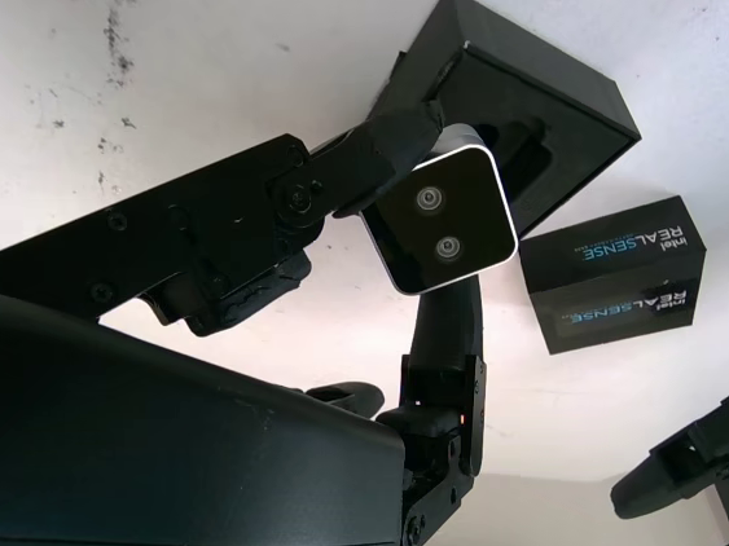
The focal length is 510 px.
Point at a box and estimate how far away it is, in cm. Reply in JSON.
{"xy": [523, 96], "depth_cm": 17.6}
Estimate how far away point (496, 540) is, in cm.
111.7
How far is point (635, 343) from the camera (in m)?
0.439
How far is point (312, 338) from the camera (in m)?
0.403
